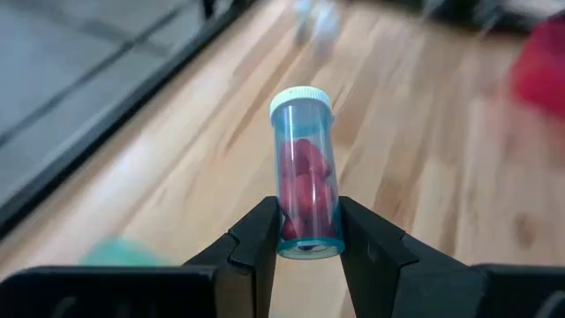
<question>Guess how far the point at 424,257 is from the lens.</question>
<answer>2.5 in</answer>
<question>Quick check: how far is the point at 23,208 from the medicine bottle located at 305,172?</question>
<answer>13.6 in</answer>
<question>Find the real distance, not the image one, between the point at 408,79 and the point at 424,257.</question>
<answer>17.3 in</answer>
<question>What's the distance to the medicine bottle located at 305,172 from the camera position?</question>
<answer>3.9 in</answer>
<question>Please tell me the depth of the point at 23,208 as seen from the camera.</question>
<answer>11.6 in</answer>
<question>the point at 537,159 or the point at 264,252 nearer to camera</question>
<answer>the point at 264,252</answer>
<question>Looking at this photo, what's the depth of the point at 133,175?</question>
<answer>13.1 in</answer>
